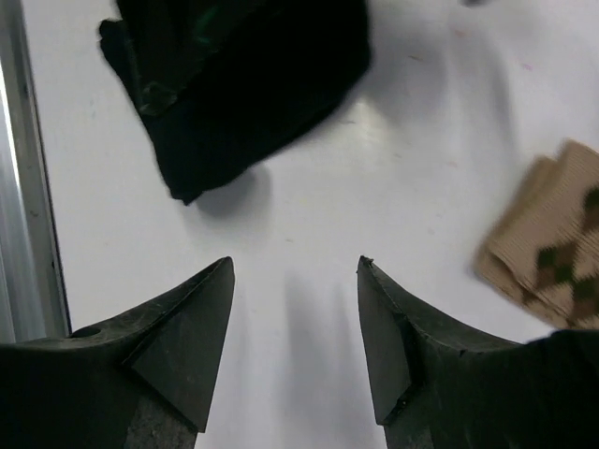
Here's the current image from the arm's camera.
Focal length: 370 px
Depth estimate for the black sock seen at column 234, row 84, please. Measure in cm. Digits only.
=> 20.4
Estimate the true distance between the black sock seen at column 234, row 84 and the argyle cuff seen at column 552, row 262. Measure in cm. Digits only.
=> 19.8
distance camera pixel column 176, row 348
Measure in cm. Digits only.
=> 8.8
